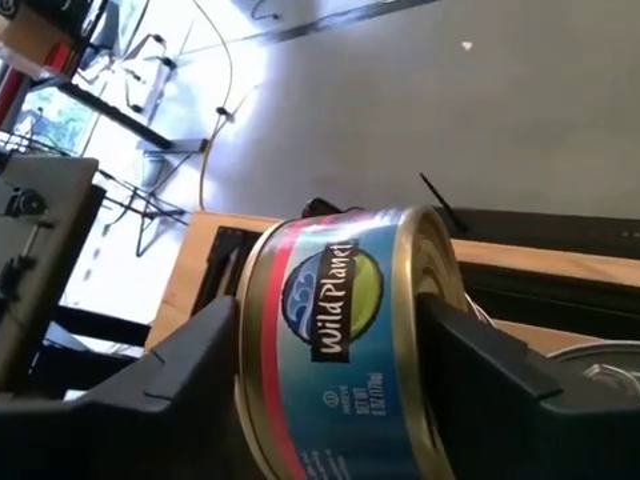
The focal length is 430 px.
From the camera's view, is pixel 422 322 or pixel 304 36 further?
pixel 304 36

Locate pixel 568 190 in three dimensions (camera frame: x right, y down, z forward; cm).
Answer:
(66.2, -13.4, 119.6)

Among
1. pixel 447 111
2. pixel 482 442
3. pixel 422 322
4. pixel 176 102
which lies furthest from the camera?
pixel 176 102

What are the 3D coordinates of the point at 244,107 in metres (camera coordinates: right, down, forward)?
(-0.366, -0.641, 2.066)

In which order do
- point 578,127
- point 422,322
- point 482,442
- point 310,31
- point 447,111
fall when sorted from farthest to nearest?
point 310,31
point 447,111
point 578,127
point 422,322
point 482,442

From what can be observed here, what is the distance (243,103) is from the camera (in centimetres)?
208.2

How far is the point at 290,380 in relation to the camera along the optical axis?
9.4 centimetres

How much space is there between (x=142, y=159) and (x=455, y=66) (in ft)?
5.628

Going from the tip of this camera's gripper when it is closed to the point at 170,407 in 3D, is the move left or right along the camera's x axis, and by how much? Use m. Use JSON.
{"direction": "left", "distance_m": 0.023}

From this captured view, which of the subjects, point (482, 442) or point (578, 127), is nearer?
point (482, 442)

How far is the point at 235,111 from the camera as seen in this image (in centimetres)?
210.0

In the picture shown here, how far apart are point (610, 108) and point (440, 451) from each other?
139.5 centimetres

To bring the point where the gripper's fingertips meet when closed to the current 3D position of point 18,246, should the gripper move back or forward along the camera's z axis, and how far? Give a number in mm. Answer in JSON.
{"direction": "forward", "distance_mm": 588}

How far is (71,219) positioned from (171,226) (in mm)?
1409

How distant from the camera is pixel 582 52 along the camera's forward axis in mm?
1281

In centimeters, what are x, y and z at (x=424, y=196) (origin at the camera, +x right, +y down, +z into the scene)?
(33.2, -13.9, 141.0)

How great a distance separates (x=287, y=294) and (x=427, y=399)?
37 mm

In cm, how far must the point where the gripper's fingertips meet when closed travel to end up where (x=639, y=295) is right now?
29.5

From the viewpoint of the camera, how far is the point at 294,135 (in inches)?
71.64

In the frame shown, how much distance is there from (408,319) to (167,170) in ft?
7.656

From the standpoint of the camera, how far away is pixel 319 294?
0.313 feet

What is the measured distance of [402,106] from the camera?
1.562m

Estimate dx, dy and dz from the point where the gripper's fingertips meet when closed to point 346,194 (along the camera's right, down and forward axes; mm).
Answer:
(88, -185, 1469)

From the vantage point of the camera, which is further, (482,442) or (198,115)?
(198,115)

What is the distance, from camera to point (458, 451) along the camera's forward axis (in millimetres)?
85

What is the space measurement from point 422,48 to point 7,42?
1.465 m

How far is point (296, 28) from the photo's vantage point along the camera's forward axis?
2024mm
